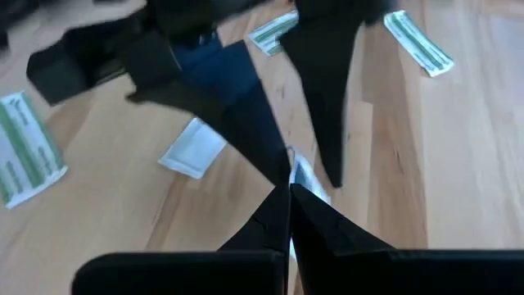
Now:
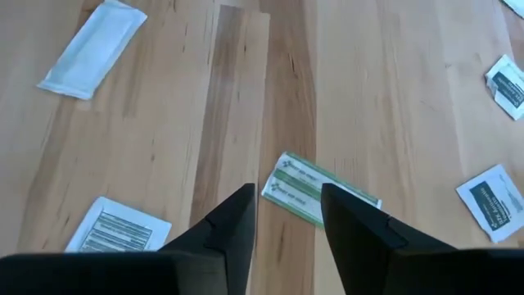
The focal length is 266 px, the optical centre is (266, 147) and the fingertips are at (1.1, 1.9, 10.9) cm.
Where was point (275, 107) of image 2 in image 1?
[380, 204]
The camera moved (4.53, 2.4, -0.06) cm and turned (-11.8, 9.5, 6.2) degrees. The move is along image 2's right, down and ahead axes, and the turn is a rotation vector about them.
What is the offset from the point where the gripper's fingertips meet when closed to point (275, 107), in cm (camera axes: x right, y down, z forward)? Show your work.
Same point in image 1: (380, 204)
Lens distortion: small
With the camera's turn undone = (380, 204) rotated by (11.8, -9.5, -6.2) degrees = (331, 137)
Disparity in x = 331 - 275 = 56 px
Pixels from centre = 331 - 266 = 65 px
Depth = (focal length × move right - pixels from centre × move ahead) / disparity = (266 × 4.53 - 65 × (-0.06)) / 56 = (1204.98 - (-3.9)) / 56 = 1208.88 / 56 = 21.6 cm
Right of the camera = (x - centre x) × depth / focal length = (275 - 266) × 21.6 / 266 = 0.7 cm
Down from the camera = (y - centre y) × depth / focal length = (107 - 147) × 21.6 / 266 = -3.2 cm
Offset = (right, down, depth) - fingertips = (0.7, -3.2, 21.6) - (1.1, 1.9, 10.9) = (-0.4, -5.1, 10.7) cm
Is that point where the fingertips would close? no
